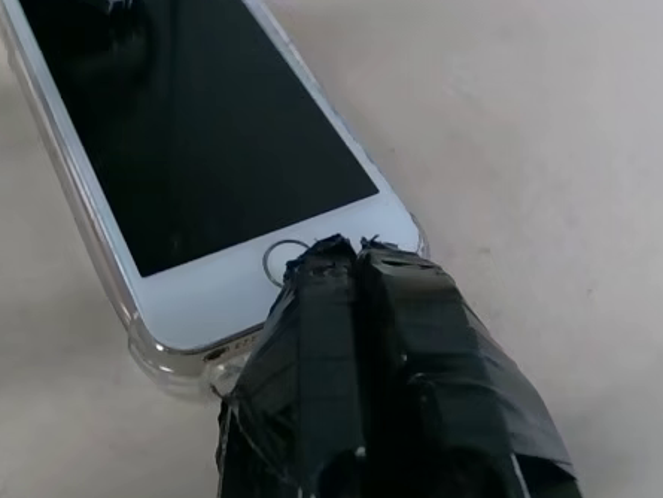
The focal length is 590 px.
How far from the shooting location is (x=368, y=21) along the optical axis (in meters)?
0.14

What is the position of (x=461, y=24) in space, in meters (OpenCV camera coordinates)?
(0.033, -0.058, 0.150)

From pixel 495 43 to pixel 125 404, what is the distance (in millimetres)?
122

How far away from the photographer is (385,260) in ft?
0.28

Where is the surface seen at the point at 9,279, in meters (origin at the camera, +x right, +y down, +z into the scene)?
(-0.055, 0.005, 0.098)

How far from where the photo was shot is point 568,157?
13.9 cm

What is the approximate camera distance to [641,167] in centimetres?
14.2

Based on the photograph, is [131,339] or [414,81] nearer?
[131,339]

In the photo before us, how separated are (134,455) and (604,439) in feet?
0.26

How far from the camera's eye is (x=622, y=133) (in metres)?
0.15

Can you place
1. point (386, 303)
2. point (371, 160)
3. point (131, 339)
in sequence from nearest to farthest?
point (386, 303)
point (131, 339)
point (371, 160)

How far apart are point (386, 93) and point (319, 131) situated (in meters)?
0.02

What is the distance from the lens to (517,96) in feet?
0.47

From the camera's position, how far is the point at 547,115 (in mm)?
143

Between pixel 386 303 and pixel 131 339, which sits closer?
pixel 386 303

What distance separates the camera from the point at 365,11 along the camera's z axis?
145mm

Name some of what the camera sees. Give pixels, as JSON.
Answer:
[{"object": "clear plastic phone case", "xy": [167, 367]}]

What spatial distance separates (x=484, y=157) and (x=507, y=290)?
0.104 feet
